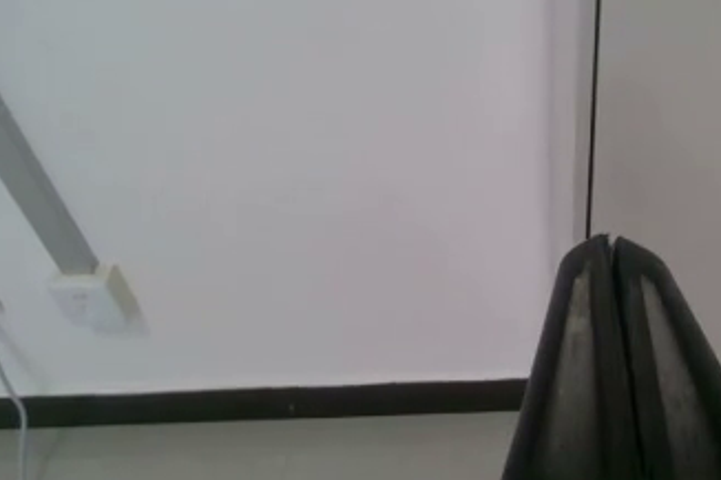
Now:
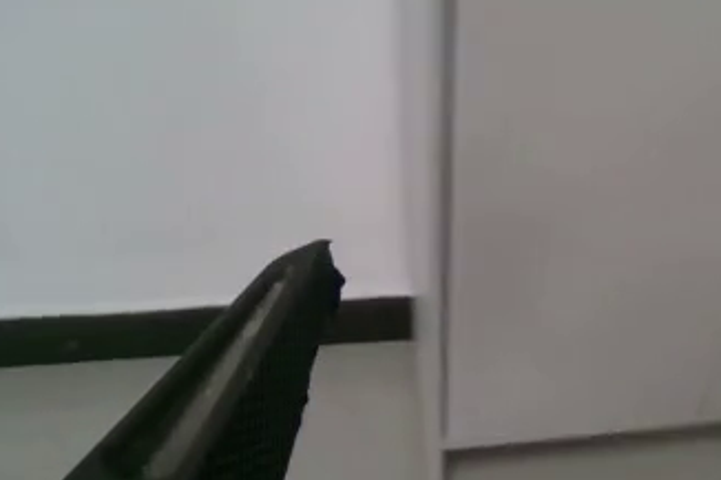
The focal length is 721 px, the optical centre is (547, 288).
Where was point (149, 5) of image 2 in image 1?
[377, 170]
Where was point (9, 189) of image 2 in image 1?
[265, 288]
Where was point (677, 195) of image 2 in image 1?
out of view
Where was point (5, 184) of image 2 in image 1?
[262, 286]
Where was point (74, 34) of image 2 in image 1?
[323, 189]
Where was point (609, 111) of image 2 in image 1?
out of view
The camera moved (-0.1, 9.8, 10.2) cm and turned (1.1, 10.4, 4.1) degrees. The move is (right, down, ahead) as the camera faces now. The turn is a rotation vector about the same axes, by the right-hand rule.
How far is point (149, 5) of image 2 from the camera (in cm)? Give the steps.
In image 1: (377, 170)
Lens distortion: small
With the camera's turn undone = (377, 170) rotated by (-1.1, -10.4, -4.1) degrees = (224, 195)
Disparity in y = 195 − 5 = 190 px
Pixels from centre = 195 − 288 = -93 px
Depth = (focal length × move down − pixels from centre × move ahead) / disparity = (721 × 9.8 − (-93) × 10.2) / 190 = (7065.8 − (-948.6)) / 190 = 8014.4 / 190 = 42.2 cm
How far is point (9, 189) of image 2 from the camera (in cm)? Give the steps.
In image 1: (265, 288)
Lens distortion: small
With the camera's turn undone = (265, 288) rotated by (-1.1, -10.4, -4.1) degrees = (102, 330)
Disparity in y = 330 − 189 = 141 px
Pixels from centre = 330 − 288 = 42 px
Depth = (focal length × move down − pixels from centre × move ahead) / disparity = (721 × 9.8 − 42 × 10.2) / 141 = (7065.8 − 428.4) / 141 = 6637.4 / 141 = 47.1 cm
